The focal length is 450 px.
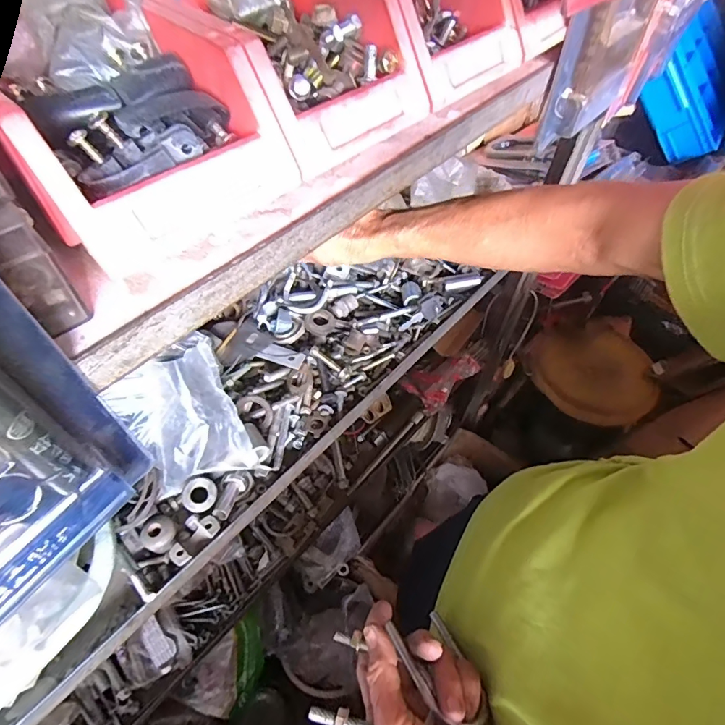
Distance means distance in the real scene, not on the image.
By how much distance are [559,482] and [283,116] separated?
32.6 cm

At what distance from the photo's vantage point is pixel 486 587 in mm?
329

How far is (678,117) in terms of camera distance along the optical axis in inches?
35.91

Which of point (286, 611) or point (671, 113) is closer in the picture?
point (286, 611)

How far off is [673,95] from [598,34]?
28.50 inches

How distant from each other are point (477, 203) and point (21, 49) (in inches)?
11.71

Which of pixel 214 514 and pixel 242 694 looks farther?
pixel 242 694

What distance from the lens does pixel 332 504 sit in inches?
27.09

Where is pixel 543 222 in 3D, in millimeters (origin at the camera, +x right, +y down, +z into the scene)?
(134, -103, 329)

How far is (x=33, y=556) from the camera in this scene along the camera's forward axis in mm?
190

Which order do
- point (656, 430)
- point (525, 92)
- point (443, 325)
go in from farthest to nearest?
point (656, 430)
point (443, 325)
point (525, 92)

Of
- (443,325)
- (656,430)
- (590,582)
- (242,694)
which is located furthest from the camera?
(656,430)

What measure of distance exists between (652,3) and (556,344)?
714 millimetres

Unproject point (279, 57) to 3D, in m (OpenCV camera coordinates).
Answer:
(-0.053, -0.197, 0.288)

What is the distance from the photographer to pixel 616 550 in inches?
11.74

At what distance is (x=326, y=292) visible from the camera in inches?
21.72

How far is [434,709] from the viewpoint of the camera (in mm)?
286

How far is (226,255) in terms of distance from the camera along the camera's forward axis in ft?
0.744

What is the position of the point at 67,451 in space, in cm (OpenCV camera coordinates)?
(-12.1, 3.7, 18.3)

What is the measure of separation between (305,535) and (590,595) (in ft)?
1.425

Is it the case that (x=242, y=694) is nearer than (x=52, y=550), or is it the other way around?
(x=52, y=550)

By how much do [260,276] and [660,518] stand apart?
0.956ft

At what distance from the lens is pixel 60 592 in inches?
10.84
